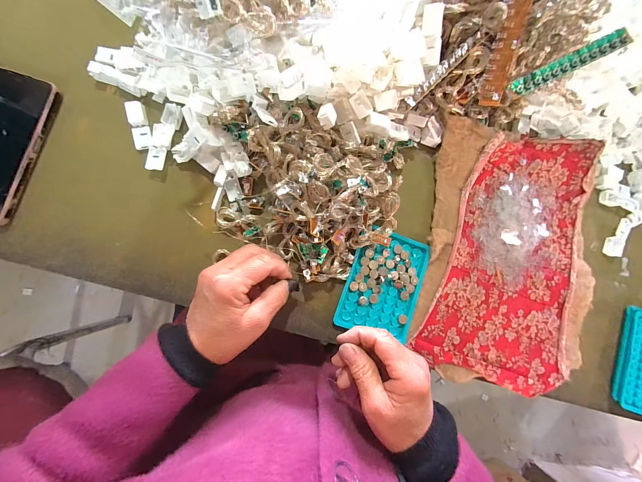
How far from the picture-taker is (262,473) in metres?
0.202

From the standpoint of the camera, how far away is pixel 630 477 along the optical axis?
41.60 inches

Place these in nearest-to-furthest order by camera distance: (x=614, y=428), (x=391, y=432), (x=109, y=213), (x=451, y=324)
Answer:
(x=391, y=432) → (x=109, y=213) → (x=451, y=324) → (x=614, y=428)

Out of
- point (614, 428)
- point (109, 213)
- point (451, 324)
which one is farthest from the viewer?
point (614, 428)

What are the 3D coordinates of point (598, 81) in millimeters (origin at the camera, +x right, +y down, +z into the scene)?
(378, -216, 379)

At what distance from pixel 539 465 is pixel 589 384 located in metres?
1.045

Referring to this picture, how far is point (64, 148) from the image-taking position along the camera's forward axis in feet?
1.042

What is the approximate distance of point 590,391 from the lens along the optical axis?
15.08 inches

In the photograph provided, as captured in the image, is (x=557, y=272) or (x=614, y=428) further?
(x=614, y=428)

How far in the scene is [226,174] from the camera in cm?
32.4

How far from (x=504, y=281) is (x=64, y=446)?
0.482m

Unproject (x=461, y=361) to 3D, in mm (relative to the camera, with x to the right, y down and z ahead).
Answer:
(176, 150, 347)

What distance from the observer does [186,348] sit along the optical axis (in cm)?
25.0

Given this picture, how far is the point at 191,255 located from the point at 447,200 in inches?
12.94

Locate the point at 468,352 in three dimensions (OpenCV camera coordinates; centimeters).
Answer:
(18.7, 14.2, 35.2)

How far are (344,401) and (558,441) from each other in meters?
1.321

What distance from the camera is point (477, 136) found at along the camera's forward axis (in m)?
0.356

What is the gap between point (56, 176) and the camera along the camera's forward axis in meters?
0.315

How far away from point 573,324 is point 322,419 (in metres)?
0.352

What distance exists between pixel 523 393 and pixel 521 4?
45.8cm

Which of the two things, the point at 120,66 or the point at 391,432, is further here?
the point at 120,66

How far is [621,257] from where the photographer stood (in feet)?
1.278

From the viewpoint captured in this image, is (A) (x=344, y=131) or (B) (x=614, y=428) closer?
(A) (x=344, y=131)
